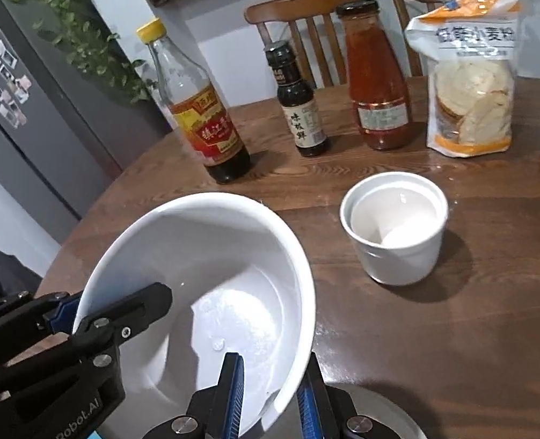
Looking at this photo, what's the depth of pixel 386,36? 0.31 metres.
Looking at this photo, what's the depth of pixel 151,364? 0.16 metres.
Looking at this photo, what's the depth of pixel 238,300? 0.16 metres.
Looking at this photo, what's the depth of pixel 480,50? 0.26 metres.
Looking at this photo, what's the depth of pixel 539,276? 0.22 metres.
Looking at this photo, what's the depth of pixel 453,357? 0.20 metres.
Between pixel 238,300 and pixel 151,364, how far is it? 0.06 metres.
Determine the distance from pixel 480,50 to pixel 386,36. 0.10 metres.
